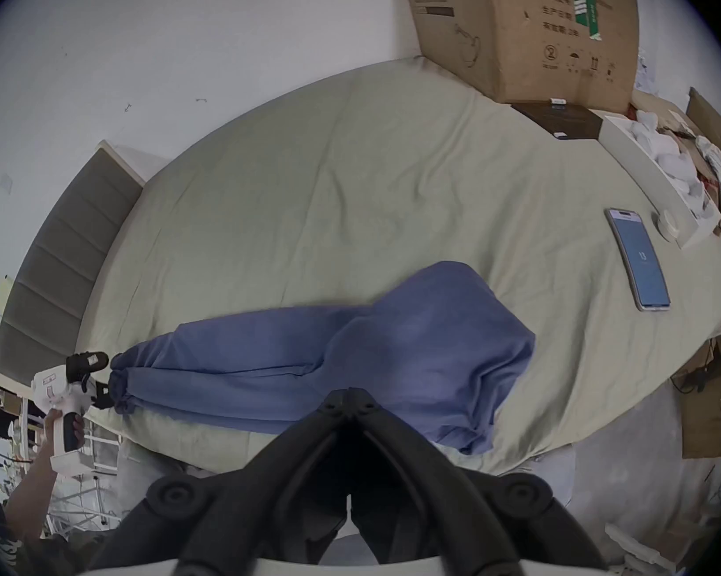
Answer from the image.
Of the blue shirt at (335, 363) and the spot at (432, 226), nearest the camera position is the blue shirt at (335, 363).
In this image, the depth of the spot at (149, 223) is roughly 60 centimeters.
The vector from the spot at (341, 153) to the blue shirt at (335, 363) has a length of 39 centimeters.
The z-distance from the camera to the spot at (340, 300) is 29 centimeters.
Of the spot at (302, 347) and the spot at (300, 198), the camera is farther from the spot at (300, 198).
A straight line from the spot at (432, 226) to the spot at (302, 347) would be 21 centimeters long.
